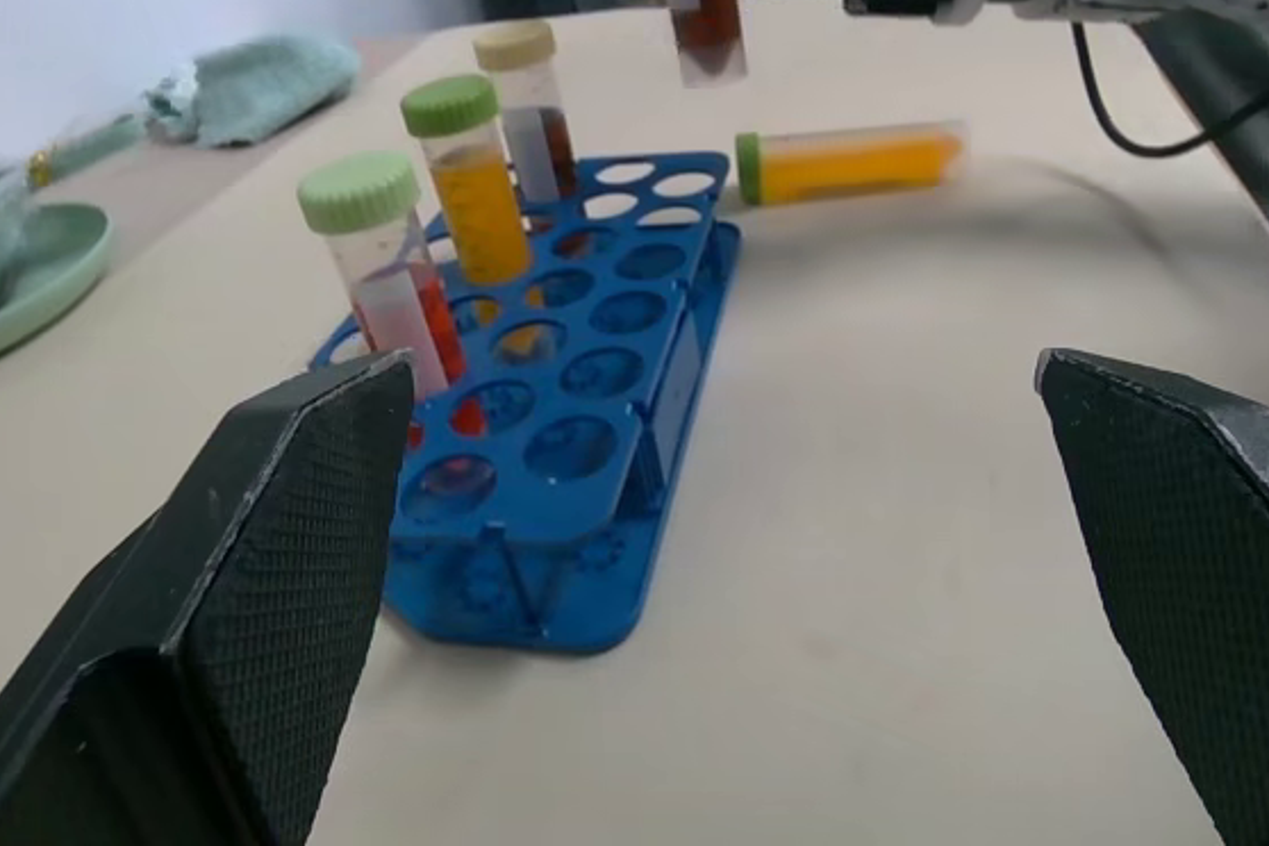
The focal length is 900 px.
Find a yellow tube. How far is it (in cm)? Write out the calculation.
Location: (853, 162)
Edges: (849, 130), (852, 193)
Size in the image = √((852 - 849)² + (193 - 130)²) = 63 px
Actual size ≈ 3.3 cm
Depth = focal length × actual size / size in the image = 900 × 3.3 / 63 = 47.1 cm
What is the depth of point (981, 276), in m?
0.372
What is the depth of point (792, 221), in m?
0.438
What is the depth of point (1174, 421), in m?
0.077
